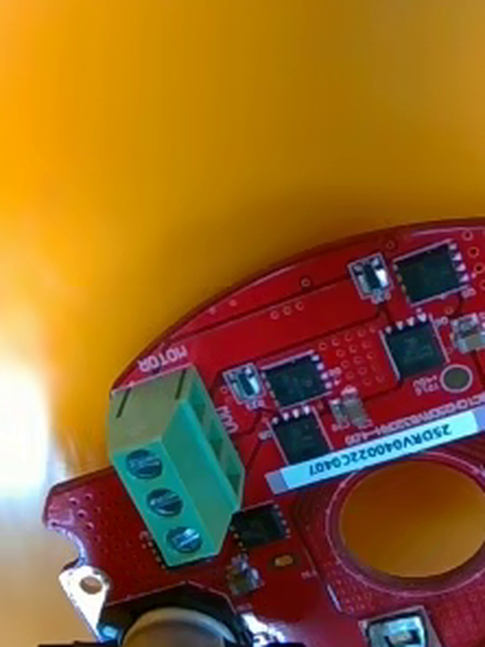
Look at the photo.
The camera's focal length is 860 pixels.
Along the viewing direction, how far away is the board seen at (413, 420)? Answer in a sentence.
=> The distance between the lens and the board seen at (413, 420) is 10.9 cm.
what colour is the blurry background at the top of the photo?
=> it's an orange-yellow colour.
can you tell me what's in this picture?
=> it's a close-up of a red circuit board with a green screw terminal block, black chips and a white label, against a blurry orange-yellow background.
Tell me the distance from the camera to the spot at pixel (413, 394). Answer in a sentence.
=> Judging by eye, the spot at pixel (413, 394) is 10.7 cm from the camera.
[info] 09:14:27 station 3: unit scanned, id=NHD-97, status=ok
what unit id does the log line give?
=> the unit id is NHD-97.
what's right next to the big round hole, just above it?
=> a white label strip with printed text is just above the hole.
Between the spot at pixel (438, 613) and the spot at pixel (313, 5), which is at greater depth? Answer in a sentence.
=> Of the spot at pixel (438, 613) and the spot at pixel (313, 5), the one with the larger depth is the spot at pixel (438, 613).
